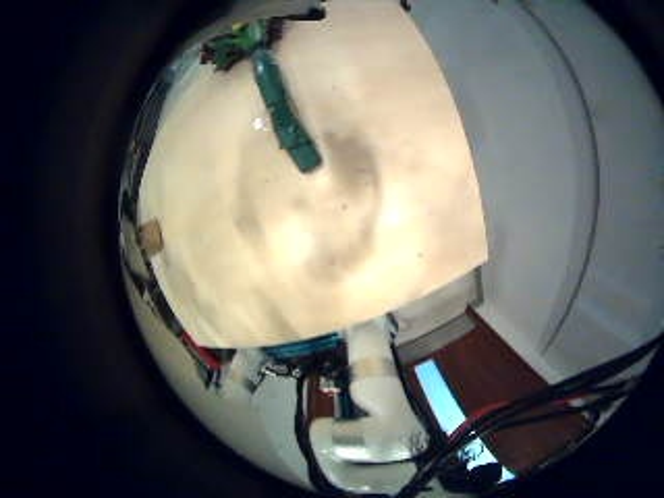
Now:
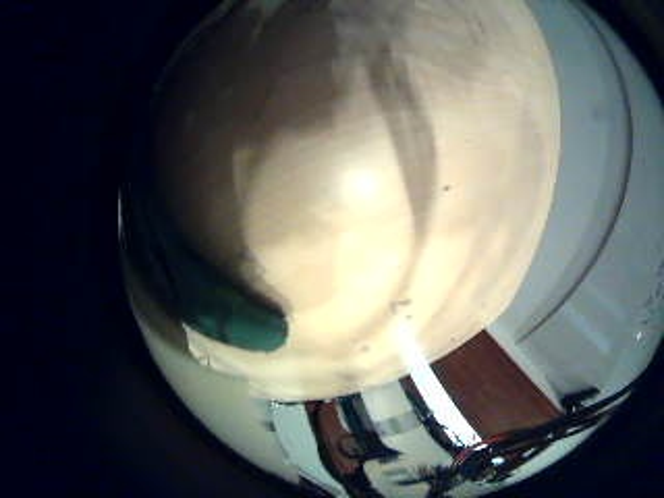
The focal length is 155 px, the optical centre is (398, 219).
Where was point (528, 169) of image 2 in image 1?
[412, 127]
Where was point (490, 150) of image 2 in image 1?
[385, 122]
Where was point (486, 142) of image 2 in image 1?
[382, 120]
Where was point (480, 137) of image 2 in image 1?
[379, 119]
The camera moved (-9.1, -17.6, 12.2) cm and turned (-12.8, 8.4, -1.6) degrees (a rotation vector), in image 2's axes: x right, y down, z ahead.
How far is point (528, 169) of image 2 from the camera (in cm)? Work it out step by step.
Match in image 1: (412, 127)
Lens distortion: too large to triangulate
Depth by eye: about 8.2 cm
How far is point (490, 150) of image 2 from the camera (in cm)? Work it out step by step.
Match in image 1: (385, 122)
Lens distortion: too large to triangulate
Depth by eye: about 6.2 cm
